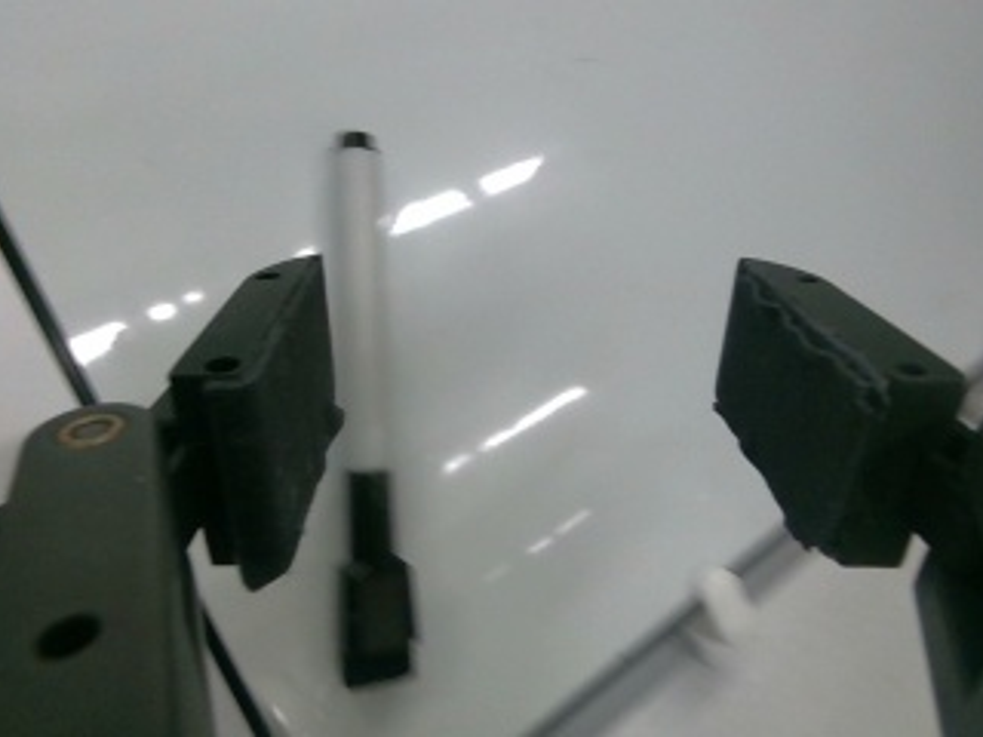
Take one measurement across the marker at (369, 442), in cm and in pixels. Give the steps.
True size ≈ 12.4 cm
Edges: (358, 133), (379, 679)
Size in pixels = √((379 - 358)² + (679 - 133)²) = 546 px
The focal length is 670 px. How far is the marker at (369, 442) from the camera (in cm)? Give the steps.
Distance = focal length · true size / size in pixels = 670 · 12.4 / 546 = 15.2 cm
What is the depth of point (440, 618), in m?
0.16
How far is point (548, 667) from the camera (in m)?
0.17
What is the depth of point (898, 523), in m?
0.08
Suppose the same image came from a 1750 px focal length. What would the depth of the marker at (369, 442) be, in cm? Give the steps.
Distance = focal length · true size / size in pixels = 1750 · 12.4 / 546 = 39.7 cm
